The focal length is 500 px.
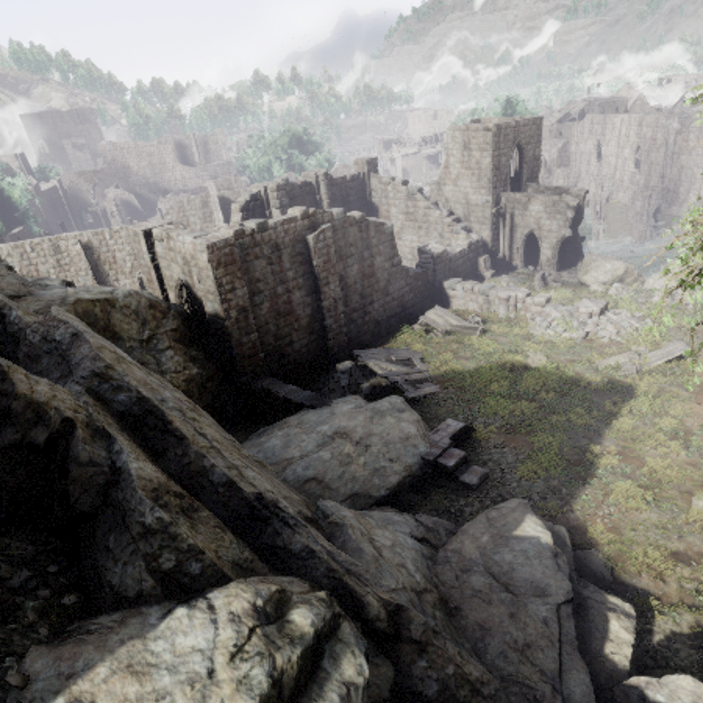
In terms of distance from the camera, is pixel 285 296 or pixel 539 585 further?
pixel 285 296

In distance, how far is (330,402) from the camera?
1971cm

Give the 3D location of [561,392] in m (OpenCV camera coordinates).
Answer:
(8.53, 1.68, 19.33)

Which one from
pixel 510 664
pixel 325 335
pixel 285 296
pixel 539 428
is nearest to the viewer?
pixel 510 664

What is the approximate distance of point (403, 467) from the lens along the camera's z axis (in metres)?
15.5

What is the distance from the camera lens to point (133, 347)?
681 inches

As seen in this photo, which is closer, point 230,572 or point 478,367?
point 230,572

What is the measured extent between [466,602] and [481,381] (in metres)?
12.5

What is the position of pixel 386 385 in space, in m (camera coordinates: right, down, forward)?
(1.66, 1.55, 22.23)

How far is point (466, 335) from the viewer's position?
87.5 feet

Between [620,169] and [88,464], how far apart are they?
2803 inches

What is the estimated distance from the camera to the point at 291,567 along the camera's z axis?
7350 millimetres

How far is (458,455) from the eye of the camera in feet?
51.4

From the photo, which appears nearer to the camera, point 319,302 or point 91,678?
point 91,678

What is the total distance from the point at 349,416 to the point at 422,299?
50.2 ft

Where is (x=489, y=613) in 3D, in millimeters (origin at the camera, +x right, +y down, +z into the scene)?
(2663, 5027, 8944)

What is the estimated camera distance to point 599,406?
707 inches

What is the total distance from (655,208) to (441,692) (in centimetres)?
6253

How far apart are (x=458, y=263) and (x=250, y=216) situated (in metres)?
13.2

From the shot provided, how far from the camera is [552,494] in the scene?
1410cm

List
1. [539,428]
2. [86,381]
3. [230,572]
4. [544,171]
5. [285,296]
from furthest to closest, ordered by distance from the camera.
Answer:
[544,171], [285,296], [539,428], [86,381], [230,572]

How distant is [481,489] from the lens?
1494 cm

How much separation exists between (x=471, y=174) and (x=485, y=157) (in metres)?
1.76
